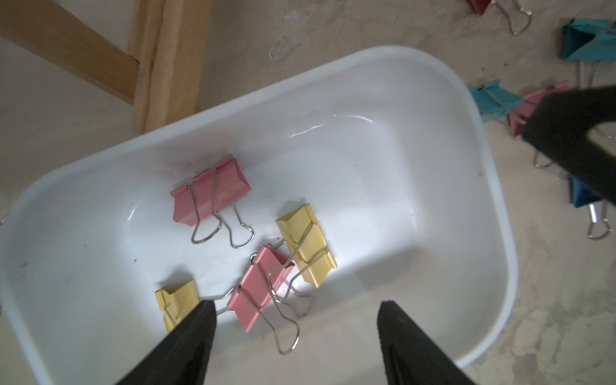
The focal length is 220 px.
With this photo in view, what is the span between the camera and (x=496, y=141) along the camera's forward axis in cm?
18.0

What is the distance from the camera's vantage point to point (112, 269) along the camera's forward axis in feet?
0.478

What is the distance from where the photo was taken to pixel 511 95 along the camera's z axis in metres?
0.168

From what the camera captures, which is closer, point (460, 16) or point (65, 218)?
point (65, 218)

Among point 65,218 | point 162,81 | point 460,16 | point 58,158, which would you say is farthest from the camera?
point 460,16

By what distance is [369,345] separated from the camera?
15.0 cm

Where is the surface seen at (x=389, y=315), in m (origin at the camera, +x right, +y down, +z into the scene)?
(0.031, 0.044, 0.087)

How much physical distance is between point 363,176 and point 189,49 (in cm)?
13.1

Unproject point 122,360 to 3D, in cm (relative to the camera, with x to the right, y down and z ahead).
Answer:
(-11.8, 10.0, 13.7)

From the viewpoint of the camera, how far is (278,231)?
6.56 inches

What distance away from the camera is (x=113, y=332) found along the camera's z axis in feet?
0.450

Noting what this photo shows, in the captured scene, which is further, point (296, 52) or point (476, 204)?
point (296, 52)

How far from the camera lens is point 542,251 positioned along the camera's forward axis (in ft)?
0.644

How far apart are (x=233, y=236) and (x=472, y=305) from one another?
0.516ft

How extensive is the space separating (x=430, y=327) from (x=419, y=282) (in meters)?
0.030

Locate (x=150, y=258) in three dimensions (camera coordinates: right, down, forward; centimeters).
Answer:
(-11.4, 4.4, 15.6)

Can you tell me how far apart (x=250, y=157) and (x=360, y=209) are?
9.1 cm

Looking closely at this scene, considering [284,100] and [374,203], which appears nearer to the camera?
[284,100]

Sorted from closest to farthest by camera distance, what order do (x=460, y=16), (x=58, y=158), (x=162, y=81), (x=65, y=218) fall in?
1. (x=162, y=81)
2. (x=65, y=218)
3. (x=58, y=158)
4. (x=460, y=16)

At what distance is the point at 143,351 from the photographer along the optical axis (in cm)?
15.1

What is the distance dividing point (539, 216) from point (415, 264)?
11.6 centimetres

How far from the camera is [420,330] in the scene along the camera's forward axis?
82mm

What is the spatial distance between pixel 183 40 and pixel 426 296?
203mm
